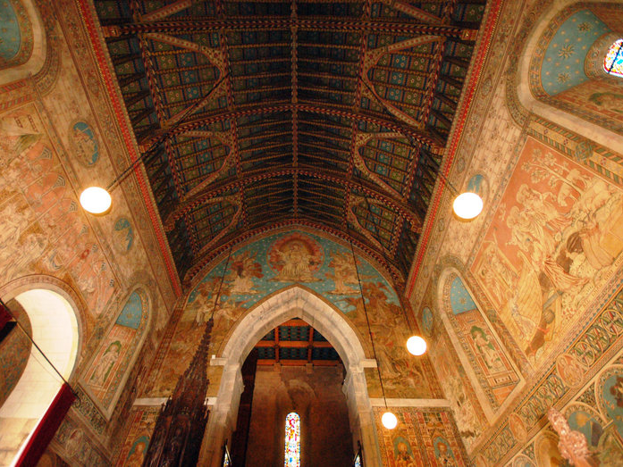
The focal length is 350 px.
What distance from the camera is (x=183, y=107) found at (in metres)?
9.85

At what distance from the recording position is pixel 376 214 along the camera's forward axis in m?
13.2

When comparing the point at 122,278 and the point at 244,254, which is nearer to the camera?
the point at 122,278

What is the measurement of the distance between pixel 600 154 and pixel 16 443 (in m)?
11.4

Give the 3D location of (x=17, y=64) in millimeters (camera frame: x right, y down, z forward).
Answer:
(-5029, -2887, 5953)

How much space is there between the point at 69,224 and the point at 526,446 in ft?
32.4

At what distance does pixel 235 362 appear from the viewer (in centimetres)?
1113

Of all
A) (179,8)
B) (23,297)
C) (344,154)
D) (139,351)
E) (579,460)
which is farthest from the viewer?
(344,154)

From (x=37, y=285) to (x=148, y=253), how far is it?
4.01m

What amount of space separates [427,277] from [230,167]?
757cm

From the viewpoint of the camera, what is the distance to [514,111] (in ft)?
23.0

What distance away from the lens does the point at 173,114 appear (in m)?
9.79

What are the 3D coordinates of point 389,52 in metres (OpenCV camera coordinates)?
(2.03, -4.75, 9.26)

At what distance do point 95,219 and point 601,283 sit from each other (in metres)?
9.59

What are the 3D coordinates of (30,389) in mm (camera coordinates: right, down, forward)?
(-5923, 3297, 7351)

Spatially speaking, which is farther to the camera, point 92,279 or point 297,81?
point 297,81

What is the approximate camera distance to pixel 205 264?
45.3ft

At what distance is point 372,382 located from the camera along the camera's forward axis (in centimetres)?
1050

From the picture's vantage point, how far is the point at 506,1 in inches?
277

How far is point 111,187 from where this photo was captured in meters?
8.30

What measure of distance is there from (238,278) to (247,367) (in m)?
6.24

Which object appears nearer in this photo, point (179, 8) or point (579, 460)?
point (579, 460)

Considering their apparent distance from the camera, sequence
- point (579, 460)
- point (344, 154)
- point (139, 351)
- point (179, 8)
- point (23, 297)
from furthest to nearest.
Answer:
point (344, 154), point (139, 351), point (179, 8), point (23, 297), point (579, 460)
